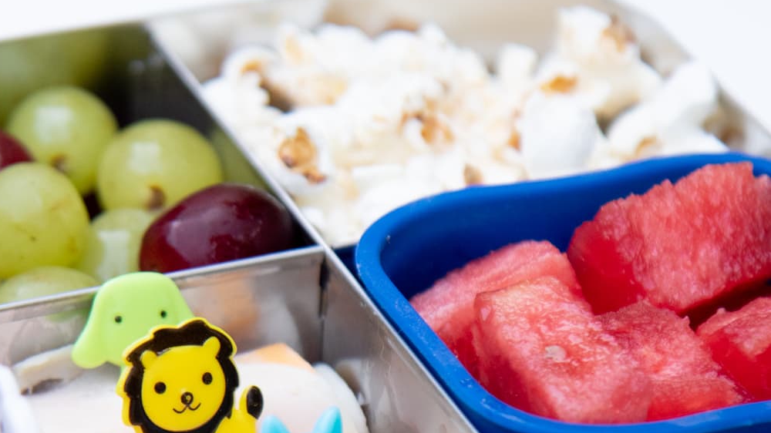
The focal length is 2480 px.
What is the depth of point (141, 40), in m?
0.44
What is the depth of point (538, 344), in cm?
34.7
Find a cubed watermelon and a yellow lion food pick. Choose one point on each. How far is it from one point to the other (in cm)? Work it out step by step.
Cubed watermelon: pixel (555, 356), depth ~ 34.4 cm
Yellow lion food pick: pixel (191, 401), depth ~ 33.1 cm
Offset in the image plane ~ 5.1 cm
Depth offset = 34.4 - 33.1 = 1.3 cm
Total distance = sqrt(offset in the image plane**2 + depth offset**2) = sqrt(5.1**2 + 1.3**2) = 5.3 cm
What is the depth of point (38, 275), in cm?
38.7
